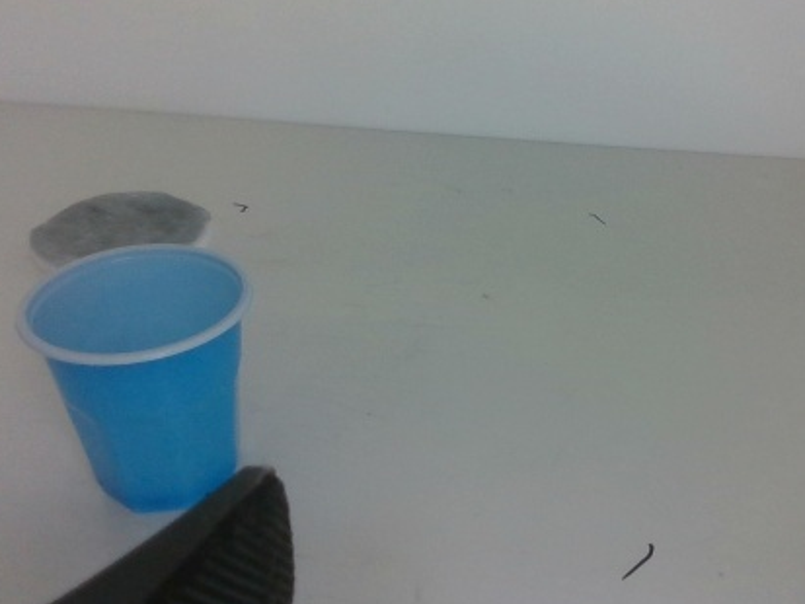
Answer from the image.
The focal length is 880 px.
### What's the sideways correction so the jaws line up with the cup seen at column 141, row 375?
left by 122 millimetres

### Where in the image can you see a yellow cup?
not found

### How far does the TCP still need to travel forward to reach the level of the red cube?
red cube not visible

